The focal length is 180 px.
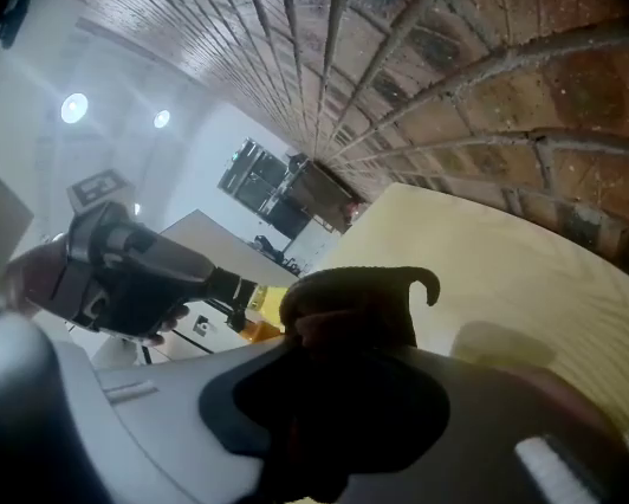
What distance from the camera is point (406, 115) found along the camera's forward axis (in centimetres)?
17.6

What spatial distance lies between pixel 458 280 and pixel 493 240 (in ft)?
0.214

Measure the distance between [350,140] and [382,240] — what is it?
306mm

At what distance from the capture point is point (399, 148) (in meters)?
0.276

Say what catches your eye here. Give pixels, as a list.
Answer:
- dark cloth (356,295)

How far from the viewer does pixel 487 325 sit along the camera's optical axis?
118 millimetres

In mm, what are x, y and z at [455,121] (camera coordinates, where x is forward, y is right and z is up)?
(120, 137, 129)

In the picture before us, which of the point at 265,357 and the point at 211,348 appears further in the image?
the point at 211,348

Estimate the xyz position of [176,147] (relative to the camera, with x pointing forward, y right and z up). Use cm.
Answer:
(406.3, -405.9, 298.8)

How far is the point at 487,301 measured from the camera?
13.0 cm

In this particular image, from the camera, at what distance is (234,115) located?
3990 millimetres

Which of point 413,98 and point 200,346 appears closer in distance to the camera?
point 413,98

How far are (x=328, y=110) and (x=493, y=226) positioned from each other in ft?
1.349

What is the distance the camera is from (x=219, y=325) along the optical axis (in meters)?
1.605

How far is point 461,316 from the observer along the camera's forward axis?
14.6 cm

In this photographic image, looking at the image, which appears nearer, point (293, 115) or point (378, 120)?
point (378, 120)

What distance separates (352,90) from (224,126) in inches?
222.40

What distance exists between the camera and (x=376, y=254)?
34.8 cm
